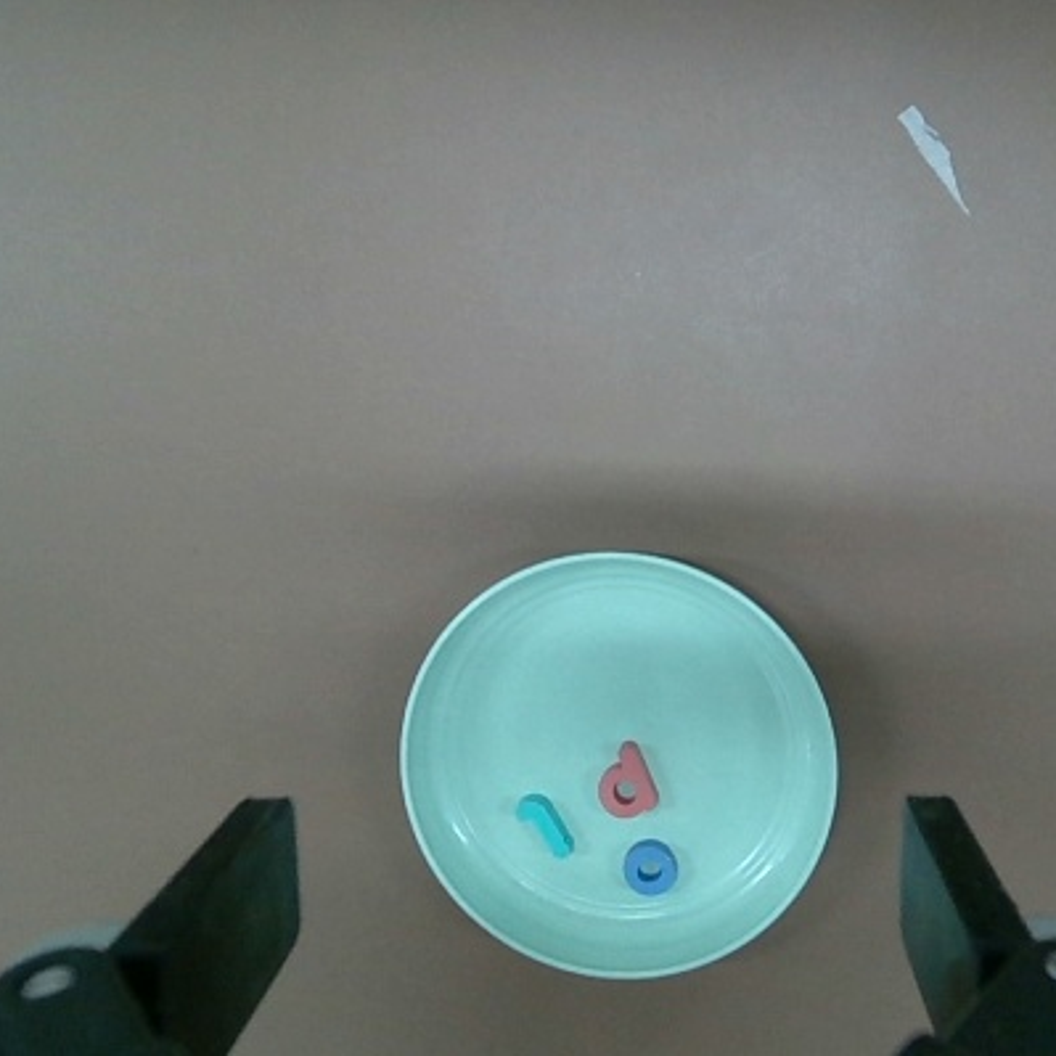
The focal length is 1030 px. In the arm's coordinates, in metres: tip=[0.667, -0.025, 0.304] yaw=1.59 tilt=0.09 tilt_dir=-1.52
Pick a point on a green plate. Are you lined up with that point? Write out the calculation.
Green plate: at (596, 652)
Spot straight below the gripper: (707, 504)
Offset right in the picture ~ -0.052 m
Offset up in the picture ~ -0.069 m
Picture right, in the arm's axes = (cos(yaw), sin(yaw)) = (cos(1.59), sin(1.59)) = (-0.019, 1.000)
Picture up, in the arm's axes = (-sin(yaw), cos(yaw)) = (-1.000, -0.019)
Move = offset right * picture right + offset up * picture up = -0.052 * (-0.019, 1.000) + (-0.069) * (-1.000, -0.019) = (0.070, -0.051) m
Target = tip + move = (0.667, -0.025) + (0.070, -0.051) = (0.737, -0.076) m
Distance to move = sqrt(0.070**2 + (-0.051)**2) = 0.087 m
Lined up (within 0.02 m)? 0.087 >= 0.02, so no
